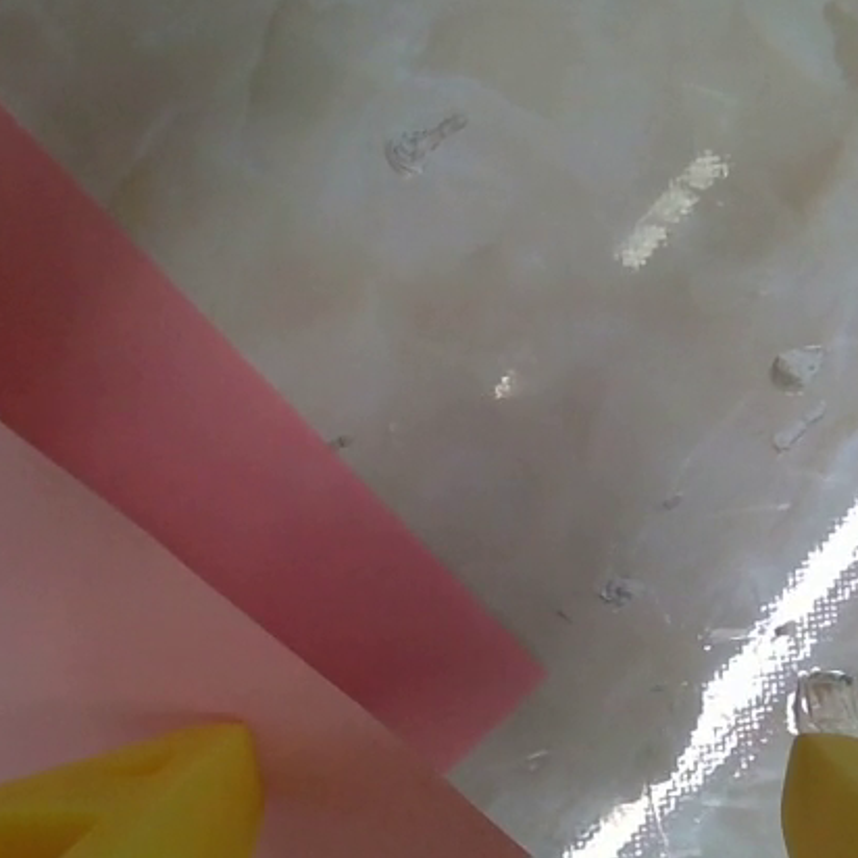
Prompt: Tell me the sideways offset of the pink paper located at x=1, y=275 relative to the end effector. I need it in cm. Return JSON. Positive means right.
Response: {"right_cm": -8.1}

